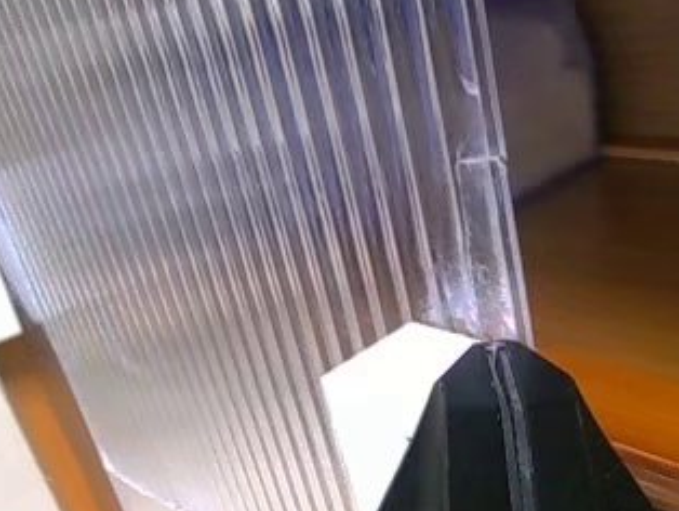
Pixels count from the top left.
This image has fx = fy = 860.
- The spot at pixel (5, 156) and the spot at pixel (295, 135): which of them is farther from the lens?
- The spot at pixel (5, 156)
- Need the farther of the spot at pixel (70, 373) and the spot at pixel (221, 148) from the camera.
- The spot at pixel (70, 373)
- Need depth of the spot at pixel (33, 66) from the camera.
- ~19.9 centimeters
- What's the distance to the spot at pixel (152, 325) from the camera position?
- ~20.6 centimeters
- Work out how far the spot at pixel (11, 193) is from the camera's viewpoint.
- ~23.5 centimeters
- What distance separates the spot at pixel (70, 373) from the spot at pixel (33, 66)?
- ~10.0 centimeters
